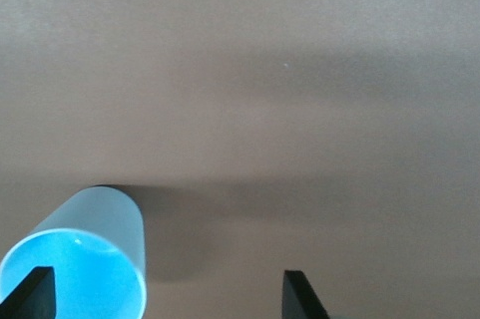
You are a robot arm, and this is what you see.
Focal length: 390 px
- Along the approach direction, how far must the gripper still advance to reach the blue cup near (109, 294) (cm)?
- Looks like 7.6 centimeters.
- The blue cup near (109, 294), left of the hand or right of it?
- Confirmed: left.
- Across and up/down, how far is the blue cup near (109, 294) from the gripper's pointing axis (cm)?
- Go 4.3 centimeters to the left and 3.9 centimeters down.
